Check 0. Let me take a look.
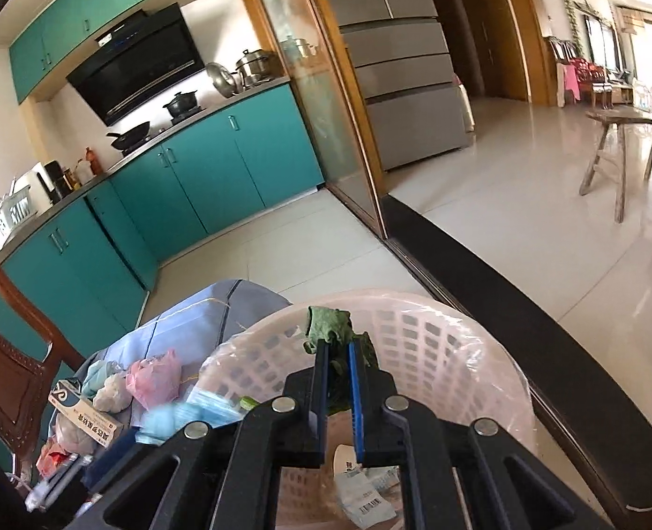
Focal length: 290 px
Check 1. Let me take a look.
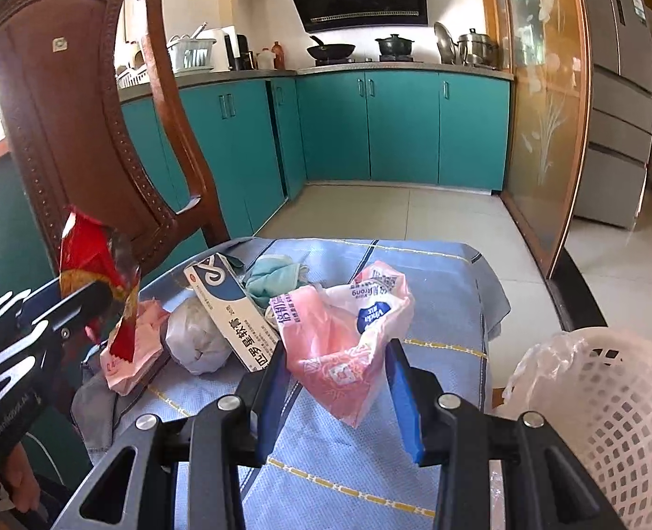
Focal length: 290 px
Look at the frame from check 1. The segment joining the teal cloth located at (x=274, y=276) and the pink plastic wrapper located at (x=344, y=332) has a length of 0.20 meters.
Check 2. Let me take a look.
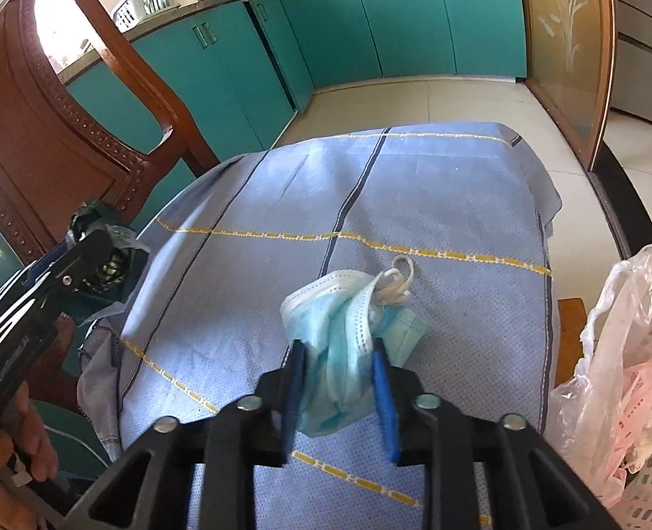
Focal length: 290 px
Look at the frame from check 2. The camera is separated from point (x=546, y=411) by 0.10 meters.
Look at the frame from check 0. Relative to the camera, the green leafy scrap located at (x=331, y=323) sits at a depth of 0.12 meters.
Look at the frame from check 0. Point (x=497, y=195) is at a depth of 1.21 meters.
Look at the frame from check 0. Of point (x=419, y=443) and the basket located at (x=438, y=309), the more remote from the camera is the basket located at (x=438, y=309).
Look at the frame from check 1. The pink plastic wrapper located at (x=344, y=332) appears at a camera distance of 0.12 meters.
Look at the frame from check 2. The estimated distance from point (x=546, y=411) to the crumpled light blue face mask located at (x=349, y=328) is 0.12 meters.
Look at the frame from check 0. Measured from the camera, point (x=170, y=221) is 1.65 meters away.
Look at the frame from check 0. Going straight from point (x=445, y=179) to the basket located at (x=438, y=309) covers 1.47 meters.
